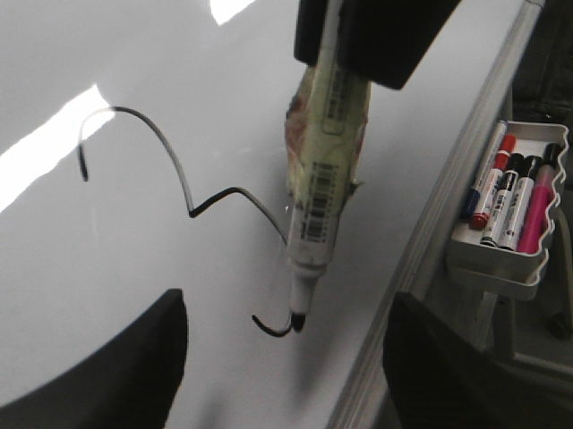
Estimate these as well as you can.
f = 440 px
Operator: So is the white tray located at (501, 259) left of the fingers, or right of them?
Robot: right
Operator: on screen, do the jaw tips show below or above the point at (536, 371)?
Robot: above
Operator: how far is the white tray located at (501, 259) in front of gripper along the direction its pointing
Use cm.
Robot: 26.7
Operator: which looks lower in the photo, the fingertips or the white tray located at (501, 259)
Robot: the fingertips
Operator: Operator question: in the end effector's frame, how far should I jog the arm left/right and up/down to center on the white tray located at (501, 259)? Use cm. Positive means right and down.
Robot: [20.4, 12.8]
